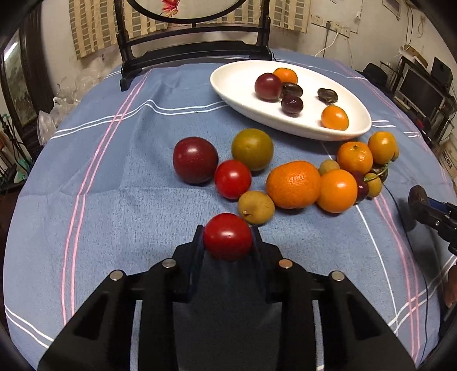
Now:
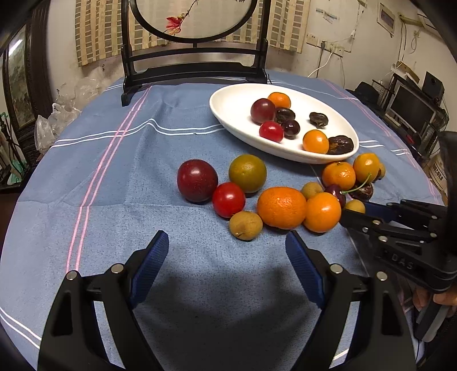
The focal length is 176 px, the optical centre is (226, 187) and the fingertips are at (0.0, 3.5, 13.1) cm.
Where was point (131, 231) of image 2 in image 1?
[126, 218]
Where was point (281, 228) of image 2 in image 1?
[294, 208]
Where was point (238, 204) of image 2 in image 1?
[244, 183]
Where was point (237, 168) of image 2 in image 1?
[240, 142]
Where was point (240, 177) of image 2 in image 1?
[243, 152]
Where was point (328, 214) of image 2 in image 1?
[344, 191]
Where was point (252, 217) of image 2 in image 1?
[259, 197]
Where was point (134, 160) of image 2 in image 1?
[130, 142]
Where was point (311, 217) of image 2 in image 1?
[326, 195]
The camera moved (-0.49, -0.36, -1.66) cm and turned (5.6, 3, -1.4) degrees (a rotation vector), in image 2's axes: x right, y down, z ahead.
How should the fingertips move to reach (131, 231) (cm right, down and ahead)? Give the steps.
Match in image 1: (126, 218)
Lens distortion: significant, but it mostly cancels in the depth
With the camera's turn undone = (126, 218) rotated by (-5.6, -3, 1.4) degrees = (110, 235)
Disparity in x = 110 - 131 = -21 px
Pixels from centre = 110 - 226 = -116 px
Depth = (focal length · move right - pixels from centre · move ahead) / disparity = (176 · (-0.49) - (-116) · (-1.66)) / (-21) = (-86.24 - 192.56) / (-21) = -278.8 / (-21) = 13.3 cm
Right of the camera ≈ -8.3 cm
Down from the camera ≈ 3.8 cm
From the fingertips = (right, down, depth) - fingertips = (-8.3, 3.8, 13.3) - (0.0, 3.5, 13.1) = (-8.3, 0.3, 0.2) cm
Would the fingertips close on that exact spot? no
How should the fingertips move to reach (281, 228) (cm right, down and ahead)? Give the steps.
Match in image 1: (294, 208)
Lens distortion: small
With the camera's turn undone = (294, 208) rotated by (-5.6, -3, 1.4) degrees = (284, 227)
Disparity in x = 284 - 281 = 3 px, too small to triangulate
Depth by eye ≈ 13.8 cm
Right of the camera ≈ 4.6 cm
Down from the camera ≈ 3.4 cm
From the fingertips = (right, down, depth) - fingertips = (4.6, 3.4, 13.8) - (0.0, 3.5, 13.1) = (4.6, -0.1, 0.7) cm
Would the fingertips close on that exact spot? maybe
